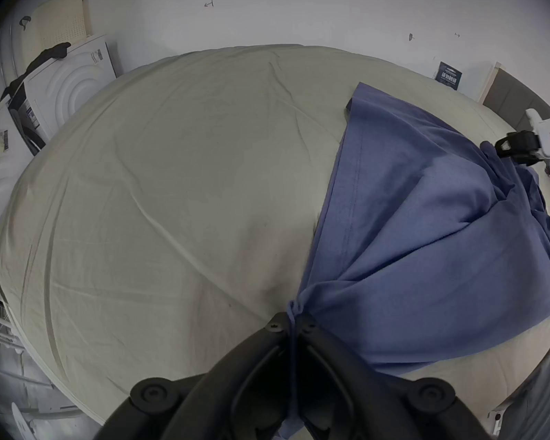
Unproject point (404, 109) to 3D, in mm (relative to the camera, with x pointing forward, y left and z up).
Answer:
(241, -205, 185)

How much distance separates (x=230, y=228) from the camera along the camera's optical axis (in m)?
0.138

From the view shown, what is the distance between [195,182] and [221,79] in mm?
296

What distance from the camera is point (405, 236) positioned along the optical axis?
0.126 m

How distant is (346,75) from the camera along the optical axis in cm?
33.8

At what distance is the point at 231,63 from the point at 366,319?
0.586m

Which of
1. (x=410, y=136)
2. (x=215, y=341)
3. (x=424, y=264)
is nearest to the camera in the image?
(x=215, y=341)

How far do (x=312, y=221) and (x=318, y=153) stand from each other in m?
0.077

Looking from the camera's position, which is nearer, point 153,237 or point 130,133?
point 153,237

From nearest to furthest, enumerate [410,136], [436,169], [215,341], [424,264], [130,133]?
[215,341]
[424,264]
[436,169]
[410,136]
[130,133]

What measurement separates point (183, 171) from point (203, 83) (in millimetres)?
277

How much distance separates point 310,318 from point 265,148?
156 millimetres

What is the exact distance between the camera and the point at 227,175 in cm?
16.7

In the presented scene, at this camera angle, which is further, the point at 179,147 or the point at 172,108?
the point at 172,108

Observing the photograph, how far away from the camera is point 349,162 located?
0.578 ft

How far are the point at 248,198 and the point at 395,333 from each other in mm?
146

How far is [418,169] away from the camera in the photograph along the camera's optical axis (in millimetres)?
168

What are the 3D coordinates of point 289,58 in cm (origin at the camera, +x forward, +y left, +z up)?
(42.2, -2.8, 44.6)

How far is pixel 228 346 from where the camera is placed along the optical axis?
95mm

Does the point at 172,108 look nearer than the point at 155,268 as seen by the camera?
No

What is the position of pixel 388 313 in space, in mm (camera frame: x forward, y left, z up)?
(106, -75, -62)

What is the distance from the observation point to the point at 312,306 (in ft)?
0.361

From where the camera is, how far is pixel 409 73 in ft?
1.647
